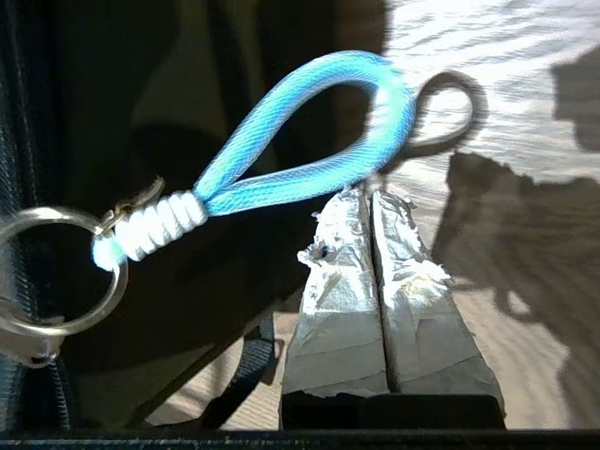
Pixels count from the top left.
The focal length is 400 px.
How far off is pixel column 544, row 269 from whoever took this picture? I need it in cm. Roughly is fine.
Approximately 21 cm.
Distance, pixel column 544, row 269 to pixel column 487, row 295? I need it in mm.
The distance is about 34 mm.
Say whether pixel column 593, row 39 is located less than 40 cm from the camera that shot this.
yes
